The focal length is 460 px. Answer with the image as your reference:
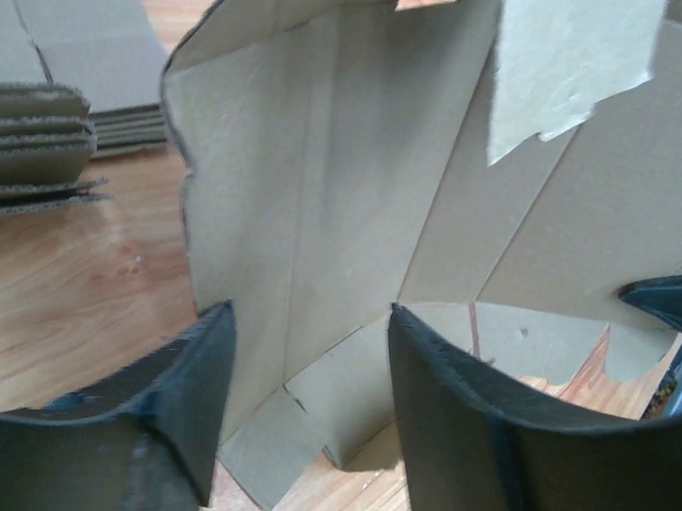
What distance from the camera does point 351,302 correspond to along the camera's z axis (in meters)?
0.234

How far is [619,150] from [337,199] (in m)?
0.130

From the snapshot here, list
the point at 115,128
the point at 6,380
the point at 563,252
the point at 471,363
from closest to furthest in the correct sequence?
the point at 471,363 < the point at 6,380 < the point at 115,128 < the point at 563,252

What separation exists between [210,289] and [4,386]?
0.354 ft

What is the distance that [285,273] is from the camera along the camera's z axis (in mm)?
169

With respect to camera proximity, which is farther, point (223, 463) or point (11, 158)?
point (223, 463)

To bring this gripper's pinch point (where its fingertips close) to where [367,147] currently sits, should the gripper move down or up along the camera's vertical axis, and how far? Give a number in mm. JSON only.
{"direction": "up", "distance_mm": 57}

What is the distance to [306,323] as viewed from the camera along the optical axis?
0.699 ft

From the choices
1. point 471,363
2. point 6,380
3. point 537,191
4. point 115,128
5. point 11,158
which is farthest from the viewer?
point 537,191

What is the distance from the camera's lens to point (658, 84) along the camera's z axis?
18.3 centimetres

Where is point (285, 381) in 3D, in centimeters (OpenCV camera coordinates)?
(-2.9, 6.5, 23.5)

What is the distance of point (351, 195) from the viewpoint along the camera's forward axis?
6.80 inches

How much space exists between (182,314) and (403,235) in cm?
11.5

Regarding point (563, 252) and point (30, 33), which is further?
point (563, 252)

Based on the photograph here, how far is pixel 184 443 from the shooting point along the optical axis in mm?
88

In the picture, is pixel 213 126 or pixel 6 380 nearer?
pixel 213 126

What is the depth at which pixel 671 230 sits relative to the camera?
237 mm

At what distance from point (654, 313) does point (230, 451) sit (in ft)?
0.806

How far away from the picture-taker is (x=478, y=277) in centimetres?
27.2

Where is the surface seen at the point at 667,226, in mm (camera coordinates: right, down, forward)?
(161, -14, 235)

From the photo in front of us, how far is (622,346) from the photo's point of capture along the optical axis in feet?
1.004

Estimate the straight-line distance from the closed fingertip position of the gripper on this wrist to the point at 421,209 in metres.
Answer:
0.100

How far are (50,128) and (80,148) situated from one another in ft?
0.037

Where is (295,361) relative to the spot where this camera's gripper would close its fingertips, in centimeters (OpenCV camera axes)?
(-1.4, 3.5, 8.2)

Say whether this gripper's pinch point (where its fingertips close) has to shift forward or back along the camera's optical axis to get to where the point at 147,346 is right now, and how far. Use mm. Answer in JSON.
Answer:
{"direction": "forward", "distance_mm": 58}

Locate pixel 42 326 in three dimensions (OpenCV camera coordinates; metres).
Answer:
(-0.126, 0.030, 0.186)

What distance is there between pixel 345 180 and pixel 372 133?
18 millimetres
